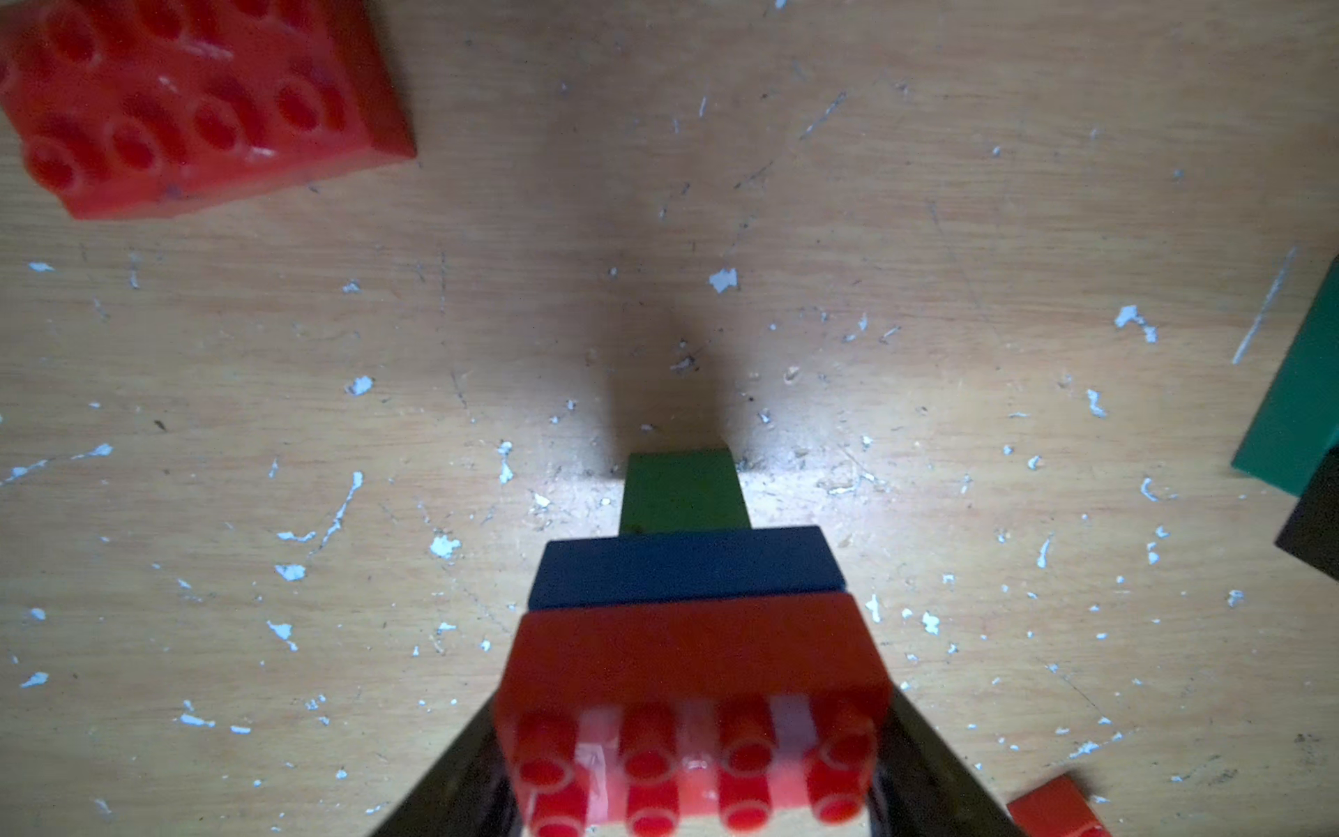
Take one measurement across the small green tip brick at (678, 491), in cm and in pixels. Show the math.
Real size ≈ 3.0 cm
Edge pixels: (623, 495), (741, 487)
Size in the image = √((741 − 623)² + (495 − 487)²) = 118 px
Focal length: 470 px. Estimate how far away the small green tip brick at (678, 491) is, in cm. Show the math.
Depth = focal length × real size / size in the image = 470 × 3.0 / 118 = 11.9 cm
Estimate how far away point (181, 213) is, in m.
0.108
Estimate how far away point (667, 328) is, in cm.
12.5
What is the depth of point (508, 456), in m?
0.136
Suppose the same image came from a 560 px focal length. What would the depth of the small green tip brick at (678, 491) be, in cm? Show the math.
Depth = focal length × real size / size in the image = 560 × 3.0 / 118 = 14.2 cm
